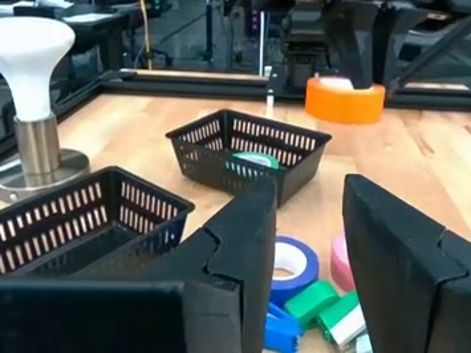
As the camera sees it, getting the orange roll near (341,105) to the white lamp near (23,43) takes a move of 28.4 centimetres left, 6.1 centimetres up and 7.8 centimetres forward.
With respect to the blue roll near (295,260), the white lamp is positioned to the left in the frame.
The way the blue roll near (295,260) must go, vertically in the frame, to land at the white lamp is up.
